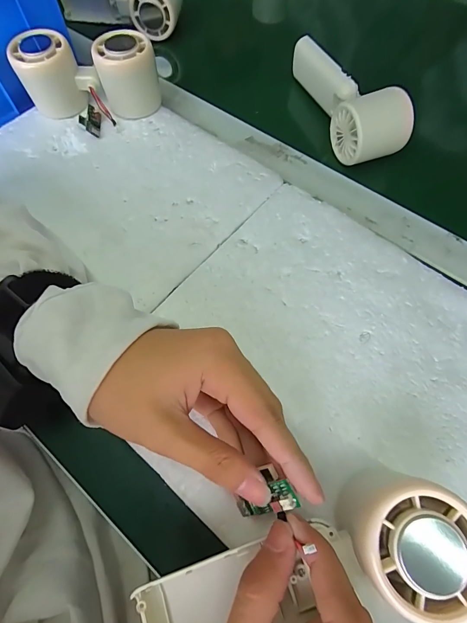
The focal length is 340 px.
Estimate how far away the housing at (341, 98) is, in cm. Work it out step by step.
Endpoints: (307, 35), (371, 160)
True size: about 13.6 cm
Size in the image = sqrt((371 - 307)^2 + (160 - 35)^2) = 140 px
Depth = focal length * true size / size in the image = 340 * 13.6 / 140 = 33.0 cm
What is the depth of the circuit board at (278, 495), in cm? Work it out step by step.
Endpoints: (237, 504), (295, 493)
True size: about 3.2 cm
Size in the image = sqrt((295 - 237)^2 + (504 - 493)^2) = 59 px
Depth = focal length * true size / size in the image = 340 * 3.2 / 59 = 18.4 cm
